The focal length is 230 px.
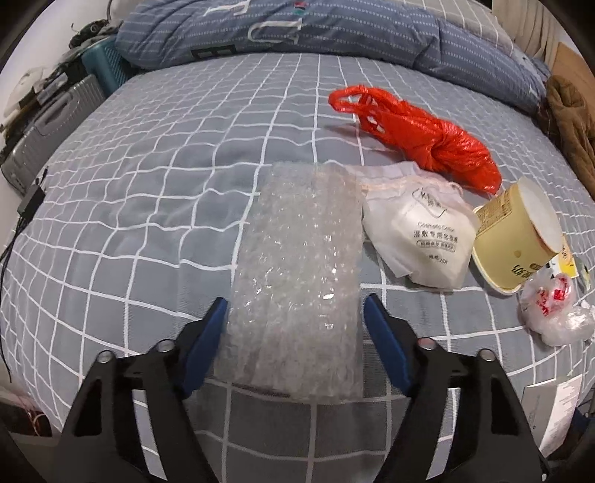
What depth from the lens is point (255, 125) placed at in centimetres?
23.5

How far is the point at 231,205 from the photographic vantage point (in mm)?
174

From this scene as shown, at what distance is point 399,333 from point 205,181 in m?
0.189

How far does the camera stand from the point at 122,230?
167mm

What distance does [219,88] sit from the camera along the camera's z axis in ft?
1.108

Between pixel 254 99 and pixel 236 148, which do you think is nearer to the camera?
pixel 236 148

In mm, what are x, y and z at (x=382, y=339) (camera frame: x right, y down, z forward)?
(37, 40, 86)

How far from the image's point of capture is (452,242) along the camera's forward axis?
0.122 metres

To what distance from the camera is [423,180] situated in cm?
15.7

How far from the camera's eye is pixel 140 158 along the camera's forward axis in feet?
0.718

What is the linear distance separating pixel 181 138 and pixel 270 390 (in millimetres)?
273

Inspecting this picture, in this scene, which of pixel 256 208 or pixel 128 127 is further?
pixel 128 127

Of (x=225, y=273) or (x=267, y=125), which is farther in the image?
(x=267, y=125)

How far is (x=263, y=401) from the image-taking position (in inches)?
3.98

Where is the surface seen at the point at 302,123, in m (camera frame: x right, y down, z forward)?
(0.009, -0.138, 0.236)

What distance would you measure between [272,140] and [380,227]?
14.2cm

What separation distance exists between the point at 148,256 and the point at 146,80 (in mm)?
728

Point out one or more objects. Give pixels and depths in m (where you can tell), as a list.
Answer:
- white cotton-pad pouch (420, 233): 0.126 m
- grey checked bed (130, 222): 0.171 m
- tipped yellow paper cup (517, 230)
- grey suitcase (48, 134)
- red plastic bag (427, 137): 0.163 m
- folded blue duvet (297, 33)
